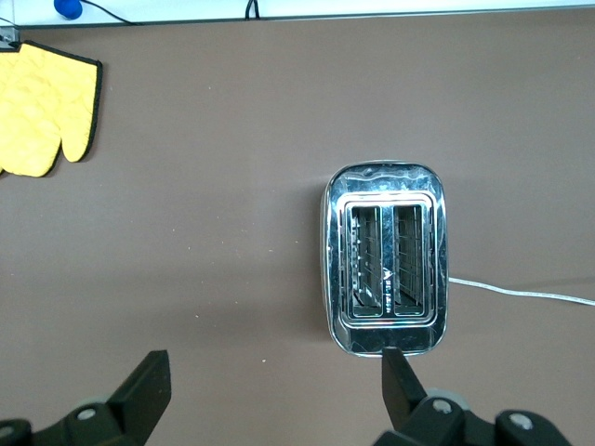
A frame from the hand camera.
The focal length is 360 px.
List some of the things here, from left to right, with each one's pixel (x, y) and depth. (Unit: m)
yellow oven mitt: [49, 97], 0.611 m
silver metal toaster: [384, 262], 0.448 m

